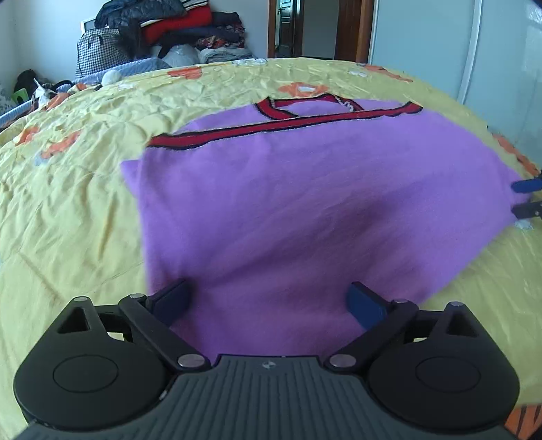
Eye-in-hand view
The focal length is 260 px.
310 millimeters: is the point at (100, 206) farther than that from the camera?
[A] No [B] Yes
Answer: [A]
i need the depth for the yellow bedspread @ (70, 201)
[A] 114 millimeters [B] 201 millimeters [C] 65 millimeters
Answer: [B]
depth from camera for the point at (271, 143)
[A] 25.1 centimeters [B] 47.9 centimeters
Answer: [A]
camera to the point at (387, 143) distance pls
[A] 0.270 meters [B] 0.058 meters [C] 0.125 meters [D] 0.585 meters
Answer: [A]
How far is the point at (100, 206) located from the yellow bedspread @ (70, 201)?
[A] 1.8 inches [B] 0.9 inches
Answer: [A]
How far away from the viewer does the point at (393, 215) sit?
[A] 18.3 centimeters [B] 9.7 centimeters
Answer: [A]
